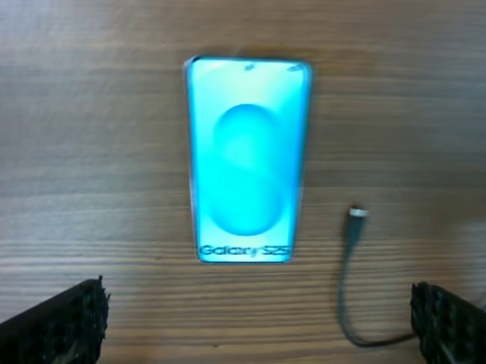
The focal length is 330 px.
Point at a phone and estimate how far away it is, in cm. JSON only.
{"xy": [248, 92], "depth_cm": 18.7}
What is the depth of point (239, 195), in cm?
21.5
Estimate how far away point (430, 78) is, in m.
0.20
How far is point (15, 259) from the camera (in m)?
0.23
